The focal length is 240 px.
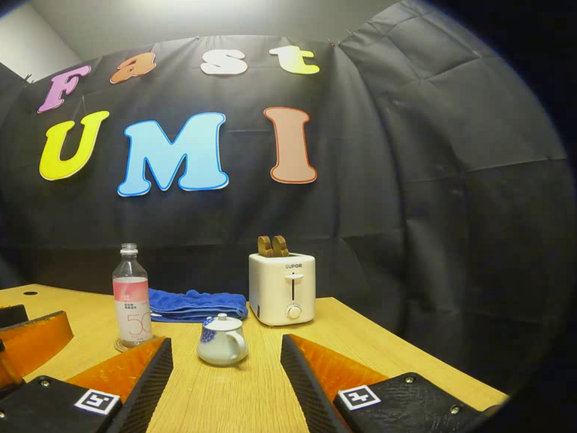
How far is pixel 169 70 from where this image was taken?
72.1 cm

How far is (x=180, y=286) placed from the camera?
0.614 metres

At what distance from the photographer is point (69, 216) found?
52.8 centimetres

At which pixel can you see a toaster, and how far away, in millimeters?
(282,287), 452 millimeters

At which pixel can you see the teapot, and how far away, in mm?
(222, 341), 283 mm

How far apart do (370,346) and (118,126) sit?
3.288ft

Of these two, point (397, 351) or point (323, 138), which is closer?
point (397, 351)

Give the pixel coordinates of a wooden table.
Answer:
(229, 426)

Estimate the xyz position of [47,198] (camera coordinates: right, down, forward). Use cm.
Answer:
(-81.1, -10.5, 50.1)

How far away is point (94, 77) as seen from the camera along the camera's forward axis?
0.621m

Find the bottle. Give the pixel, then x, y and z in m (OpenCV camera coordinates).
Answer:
(131, 297), at (-0.227, 0.136, 0.275)

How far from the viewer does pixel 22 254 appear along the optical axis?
445 mm

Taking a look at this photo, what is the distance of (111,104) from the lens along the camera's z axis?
0.626 m

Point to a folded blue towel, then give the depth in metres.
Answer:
(199, 304), 0.502 metres

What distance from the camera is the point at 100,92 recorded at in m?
0.619

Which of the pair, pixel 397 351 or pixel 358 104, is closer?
pixel 397 351

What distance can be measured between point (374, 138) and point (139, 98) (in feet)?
2.846

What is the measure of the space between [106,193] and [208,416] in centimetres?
73.2

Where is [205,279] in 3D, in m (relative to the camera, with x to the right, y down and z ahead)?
(-0.236, 0.208, 0.636)

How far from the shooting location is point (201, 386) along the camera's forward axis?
214 millimetres

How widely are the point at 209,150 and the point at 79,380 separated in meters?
0.721
